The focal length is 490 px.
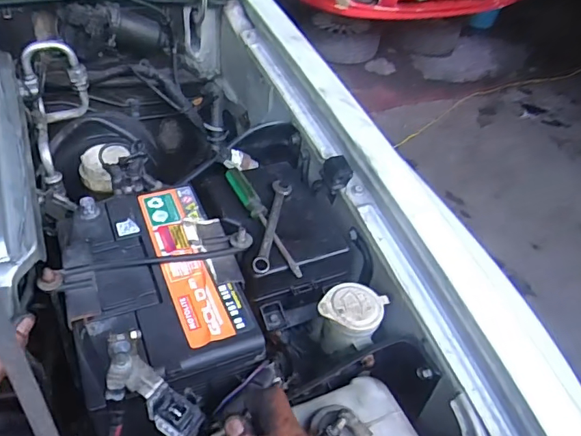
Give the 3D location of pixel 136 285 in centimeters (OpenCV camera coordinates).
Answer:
(-15.9, 7.0, 49.9)

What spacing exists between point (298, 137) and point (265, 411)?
0.39 meters

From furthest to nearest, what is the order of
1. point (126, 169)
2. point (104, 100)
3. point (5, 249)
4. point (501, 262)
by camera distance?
point (501, 262) → point (104, 100) → point (126, 169) → point (5, 249)

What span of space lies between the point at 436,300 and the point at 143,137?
62.1 centimetres

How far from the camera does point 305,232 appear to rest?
564 millimetres

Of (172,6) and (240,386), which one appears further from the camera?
(172,6)

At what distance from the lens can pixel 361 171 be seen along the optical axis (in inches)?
23.65

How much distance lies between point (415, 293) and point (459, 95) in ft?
8.12

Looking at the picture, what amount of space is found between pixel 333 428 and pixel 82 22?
651mm

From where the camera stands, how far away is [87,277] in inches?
19.50

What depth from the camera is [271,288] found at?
53.5 cm

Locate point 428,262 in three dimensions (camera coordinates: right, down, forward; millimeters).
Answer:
(144, 47, 521)

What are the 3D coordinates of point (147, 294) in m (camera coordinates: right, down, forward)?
(-0.146, 0.078, 0.492)

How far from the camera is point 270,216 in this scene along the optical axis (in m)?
0.57

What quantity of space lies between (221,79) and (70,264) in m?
0.52

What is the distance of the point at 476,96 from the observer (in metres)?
2.73

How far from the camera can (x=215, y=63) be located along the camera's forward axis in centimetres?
90.7

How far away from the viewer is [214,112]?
0.96 metres

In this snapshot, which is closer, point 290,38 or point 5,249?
point 5,249

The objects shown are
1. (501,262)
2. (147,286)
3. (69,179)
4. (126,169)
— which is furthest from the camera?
(501,262)

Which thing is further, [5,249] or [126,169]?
[126,169]

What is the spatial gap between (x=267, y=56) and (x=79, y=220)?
376mm

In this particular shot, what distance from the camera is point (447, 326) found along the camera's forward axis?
1.621 ft
